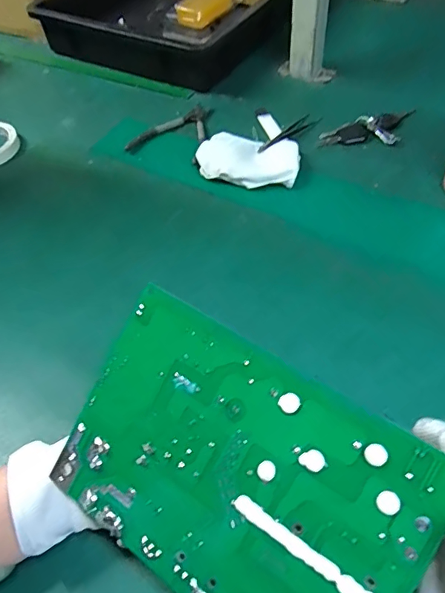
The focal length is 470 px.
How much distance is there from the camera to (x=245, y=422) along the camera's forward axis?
25.4 cm

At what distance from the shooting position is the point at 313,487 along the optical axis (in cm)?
23.6

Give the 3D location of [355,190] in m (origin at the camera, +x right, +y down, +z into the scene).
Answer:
(0.165, -0.132, 0.582)

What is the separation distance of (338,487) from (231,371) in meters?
0.080

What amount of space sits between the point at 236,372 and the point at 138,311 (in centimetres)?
7.3

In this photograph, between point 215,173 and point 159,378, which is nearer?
point 159,378

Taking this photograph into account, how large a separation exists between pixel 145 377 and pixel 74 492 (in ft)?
0.273

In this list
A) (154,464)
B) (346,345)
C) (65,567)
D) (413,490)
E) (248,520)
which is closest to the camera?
(413,490)

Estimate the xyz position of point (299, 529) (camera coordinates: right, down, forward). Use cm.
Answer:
(3.9, 11.7, 23.5)

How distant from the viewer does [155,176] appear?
1.984 ft

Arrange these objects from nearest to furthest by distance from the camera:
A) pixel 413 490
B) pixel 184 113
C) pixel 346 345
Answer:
pixel 413 490 < pixel 346 345 < pixel 184 113

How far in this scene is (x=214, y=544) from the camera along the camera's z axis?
0.820ft

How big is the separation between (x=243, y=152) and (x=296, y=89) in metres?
0.214

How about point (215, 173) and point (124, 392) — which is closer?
point (124, 392)

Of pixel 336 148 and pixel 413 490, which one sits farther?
pixel 336 148

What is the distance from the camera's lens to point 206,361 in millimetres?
268

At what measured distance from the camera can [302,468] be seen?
239 mm

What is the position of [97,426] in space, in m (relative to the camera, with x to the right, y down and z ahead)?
(-0.077, 0.080, 0.288)

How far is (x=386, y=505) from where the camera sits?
0.222 metres

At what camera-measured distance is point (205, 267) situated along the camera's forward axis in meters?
0.515

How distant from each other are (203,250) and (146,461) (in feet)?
0.981

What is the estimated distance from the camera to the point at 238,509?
24.7 centimetres

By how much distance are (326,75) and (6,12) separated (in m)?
0.658
